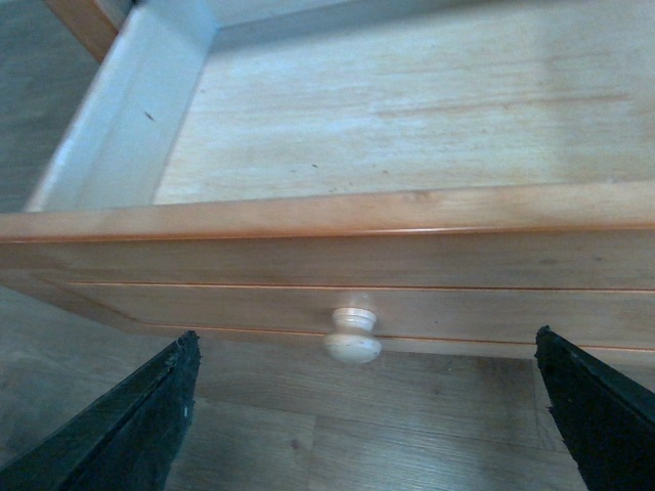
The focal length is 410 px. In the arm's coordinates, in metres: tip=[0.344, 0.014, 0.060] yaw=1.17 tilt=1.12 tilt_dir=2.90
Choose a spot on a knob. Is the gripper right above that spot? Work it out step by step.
Knob: pixel (353, 336)
Spot straight below the gripper: (449, 469)
Gap right in the image ≈ -0.016 m
Gap up in the image ≈ 0.023 m
Image right, in the arm's axes = (cos(yaw), sin(yaw)) = (cos(1.17), sin(1.17)) = (0.390, 0.921)
Image up, in the arm's axes = (-sin(yaw), cos(yaw)) = (-0.921, 0.390)
Move = gap right × image right + gap up × image up = -0.016 × (0.390, 0.921) + 0.023 × (-0.921, 0.390) = (-0.027, -0.006) m
Goal = tip + move = (0.344, 0.014) + (-0.027, -0.006) = (0.317, 0.008) m
Distance to move = √((-0.027)² + (-0.006)²) = 0.028 m
Lined up (within 0.02 m)? 0.028 ≥ 0.02, so no
